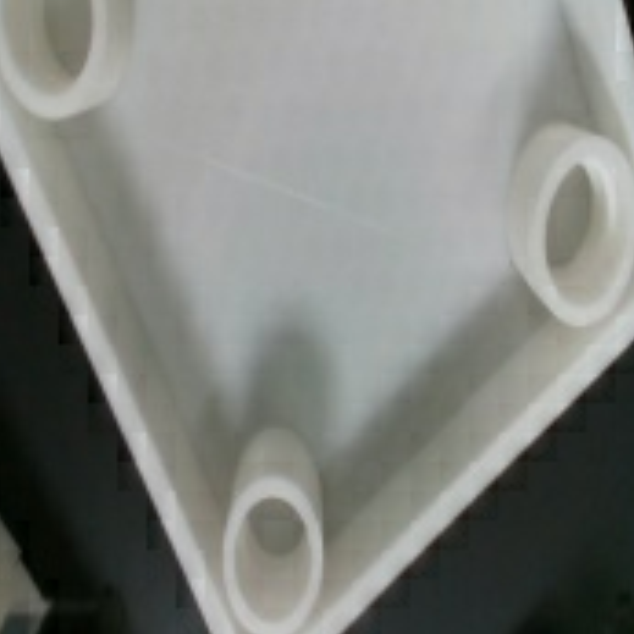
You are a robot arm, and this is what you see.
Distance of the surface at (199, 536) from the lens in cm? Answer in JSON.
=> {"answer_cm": 18.2}
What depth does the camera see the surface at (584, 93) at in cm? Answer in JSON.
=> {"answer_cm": 18.7}
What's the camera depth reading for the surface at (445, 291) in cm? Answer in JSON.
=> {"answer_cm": 19.6}
